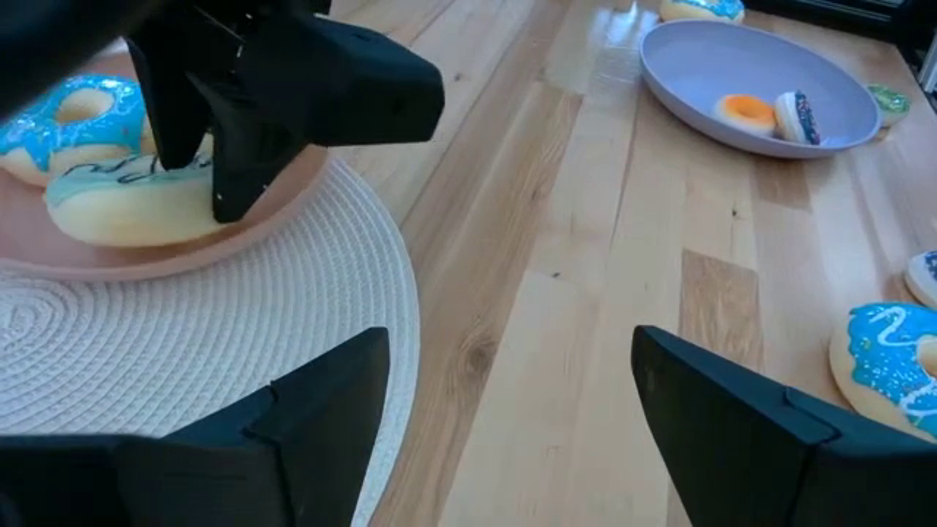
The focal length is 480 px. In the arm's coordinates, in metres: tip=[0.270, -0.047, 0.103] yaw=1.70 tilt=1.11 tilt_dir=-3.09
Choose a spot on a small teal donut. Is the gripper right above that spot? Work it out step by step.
Small teal donut: at (34, 132)
Where the gripper would land: (454, 500)
Offset right in the image ≈ -0.211 m
Offset up in the image ≈ 0.137 m
Image right, in the arm's axes = (cos(yaw), sin(yaw)) = (cos(1.70), sin(1.70)) = (-0.129, 0.992)
Image up, in the arm's axes = (-sin(yaw), cos(yaw)) = (-0.992, -0.129)
Move = offset right × image right + offset up × image up = -0.211 × (-0.129, 0.992) + 0.137 × (-0.992, -0.129) = (-0.109, -0.227) m
New position = tip + move = (0.270, -0.047) + (-0.109, -0.227) = (0.161, -0.274) m
Length of the move = √((-0.109)² + (-0.227)²) = 0.252 m
Lined up (within 0.02 m)? 0.252 ≥ 0.02, so no
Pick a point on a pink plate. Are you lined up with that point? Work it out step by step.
Pink plate: at (40, 253)
Where the gripper would land: (454, 500)
Offset right in the image ≈ -0.199 m
Offset up in the image ≈ 0.092 m
Image right, in the arm's axes = (cos(yaw), sin(yaw)) = (cos(1.70), sin(1.70)) = (-0.129, 0.992)
Image up, in the arm's axes = (-sin(yaw), cos(yaw)) = (-0.992, -0.129)
Move = offset right × image right + offset up × image up = -0.199 × (-0.129, 0.992) + 0.092 × (-0.992, -0.129) = (-0.066, -0.209) m
New position = tip + move = (0.270, -0.047) + (-0.066, -0.209) = (0.204, -0.256) m
Length of the move = √((-0.066)² + (-0.209)²) = 0.219 m
Lined up (within 0.02 m)? 0.219 ≥ 0.02, so no
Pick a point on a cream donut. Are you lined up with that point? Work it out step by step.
Cream donut: at (82, 125)
Where the gripper would land: (454, 500)
Offset right in the image ≈ -0.190 m
Offset up in the image ≈ 0.141 m
Image right, in the arm's axes = (cos(yaw), sin(yaw)) = (cos(1.70), sin(1.70)) = (-0.129, 0.992)
Image up, in the arm's axes = (-sin(yaw), cos(yaw)) = (-0.992, -0.129)
Move = offset right × image right + offset up × image up = -0.190 × (-0.129, 0.992) + 0.141 × (-0.992, -0.129) = (-0.115, -0.207) m
New position = tip + move = (0.270, -0.047) + (-0.115, -0.207) = (0.155, -0.254) m
Length of the move = √((-0.115)² + (-0.207)²) = 0.237 m
Lined up (within 0.02 m)? 0.237 ≥ 0.02, so no
